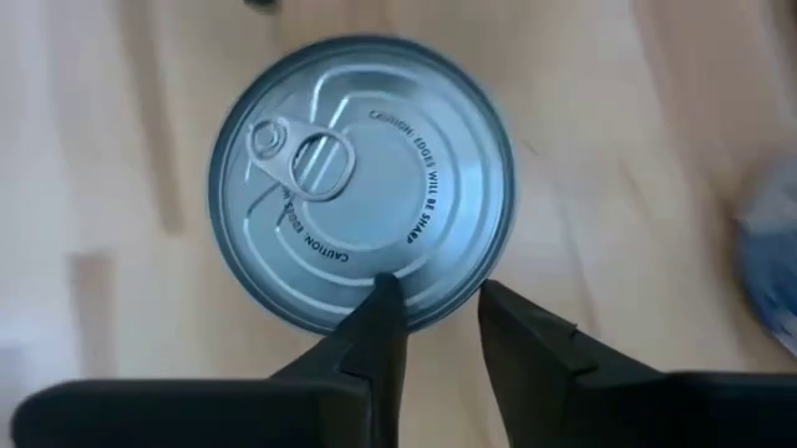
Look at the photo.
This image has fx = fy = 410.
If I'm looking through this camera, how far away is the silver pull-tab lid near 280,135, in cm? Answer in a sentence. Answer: The silver pull-tab lid near 280,135 sits 11.7 cm from the camera.
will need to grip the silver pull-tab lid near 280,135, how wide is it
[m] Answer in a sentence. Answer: The real width of the silver pull-tab lid near 280,135 is roughly 0.020 m.
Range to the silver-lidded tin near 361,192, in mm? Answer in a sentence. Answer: In camera coordinates, the silver-lidded tin near 361,192 has a depth of 118 mm.
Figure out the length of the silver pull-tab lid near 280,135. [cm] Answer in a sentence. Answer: The overall length of the silver pull-tab lid near 280,135 works out to 3.1 cm.
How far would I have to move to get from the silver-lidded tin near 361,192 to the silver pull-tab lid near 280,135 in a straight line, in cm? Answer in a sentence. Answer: The direct distance between the silver-lidded tin near 361,192 and the silver pull-tab lid near 280,135 works out to 2.9 cm.
